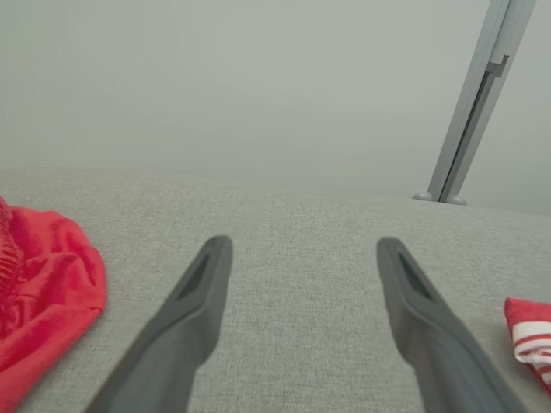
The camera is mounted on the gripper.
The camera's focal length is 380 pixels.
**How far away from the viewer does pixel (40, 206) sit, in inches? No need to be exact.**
Around 14 inches

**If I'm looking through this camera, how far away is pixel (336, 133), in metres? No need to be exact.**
Around 0.68 metres

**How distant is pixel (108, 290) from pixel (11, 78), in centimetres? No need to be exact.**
Around 63 centimetres

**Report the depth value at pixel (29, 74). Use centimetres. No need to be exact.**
Around 70 centimetres

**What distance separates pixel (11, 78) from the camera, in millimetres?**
Around 703 millimetres

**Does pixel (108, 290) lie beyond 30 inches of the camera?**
No

